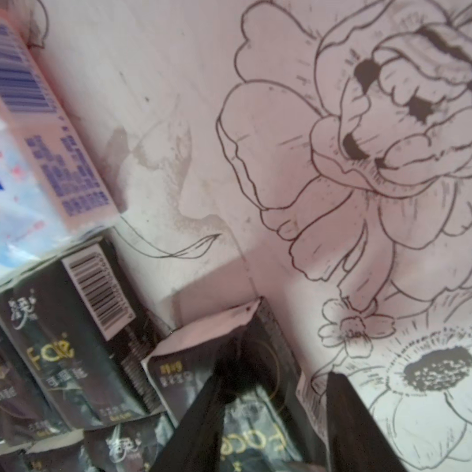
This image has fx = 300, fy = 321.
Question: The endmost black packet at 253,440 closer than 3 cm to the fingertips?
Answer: yes

